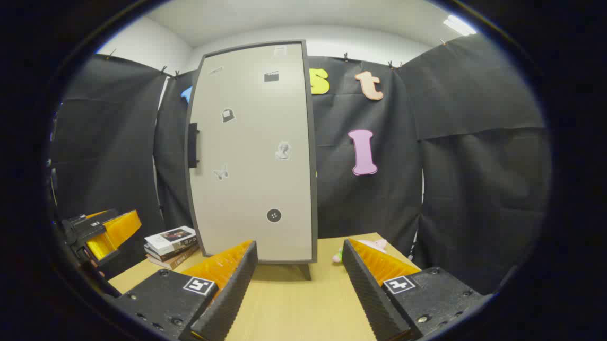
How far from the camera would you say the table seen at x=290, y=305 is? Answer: From the lens, the table seen at x=290, y=305 is about 32.6 centimetres away.
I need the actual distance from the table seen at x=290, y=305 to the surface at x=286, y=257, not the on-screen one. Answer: Going straight from the table seen at x=290, y=305 to the surface at x=286, y=257 covers 17.7 centimetres.
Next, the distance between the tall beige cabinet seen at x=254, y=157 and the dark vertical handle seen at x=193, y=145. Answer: The distance from the tall beige cabinet seen at x=254, y=157 to the dark vertical handle seen at x=193, y=145 is 19.1 centimetres.
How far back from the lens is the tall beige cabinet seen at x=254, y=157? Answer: In this image, the depth of the tall beige cabinet seen at x=254, y=157 is roughly 43.8 centimetres.
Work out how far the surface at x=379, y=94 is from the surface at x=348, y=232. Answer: The segment joining the surface at x=379, y=94 and the surface at x=348, y=232 has a length of 101.9 centimetres.
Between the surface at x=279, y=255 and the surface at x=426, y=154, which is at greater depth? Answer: Out of the surface at x=279, y=255 and the surface at x=426, y=154, the one further from the camera is the surface at x=426, y=154.
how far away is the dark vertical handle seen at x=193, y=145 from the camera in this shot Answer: Seen from the camera, the dark vertical handle seen at x=193, y=145 lies at a depth of 40.8 centimetres.
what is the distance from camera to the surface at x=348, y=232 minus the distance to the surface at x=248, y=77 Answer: How much farther the surface at x=348, y=232 is than the surface at x=248, y=77 from the camera: 53.6 centimetres.
